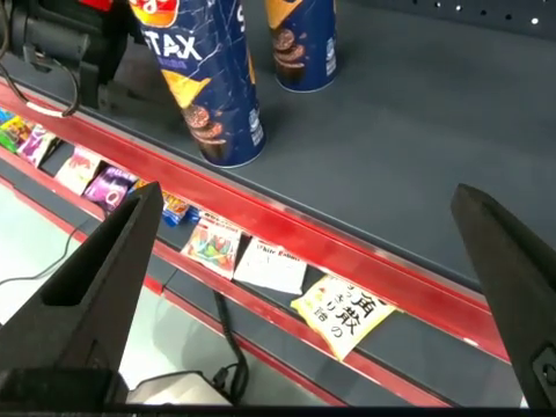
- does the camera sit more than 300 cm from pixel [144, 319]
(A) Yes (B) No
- B
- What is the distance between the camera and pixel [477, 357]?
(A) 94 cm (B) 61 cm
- B
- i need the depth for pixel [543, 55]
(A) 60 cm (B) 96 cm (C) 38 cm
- C
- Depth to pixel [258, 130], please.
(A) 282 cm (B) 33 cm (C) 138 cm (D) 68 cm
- B
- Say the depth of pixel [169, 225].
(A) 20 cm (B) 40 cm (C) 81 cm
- C
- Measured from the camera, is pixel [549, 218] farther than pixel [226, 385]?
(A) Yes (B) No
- B
